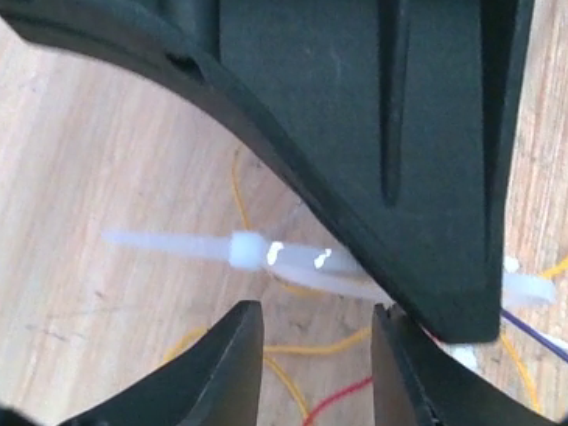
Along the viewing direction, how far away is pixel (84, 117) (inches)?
14.5 in
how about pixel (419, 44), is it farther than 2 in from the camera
yes
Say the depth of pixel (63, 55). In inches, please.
16.2 in
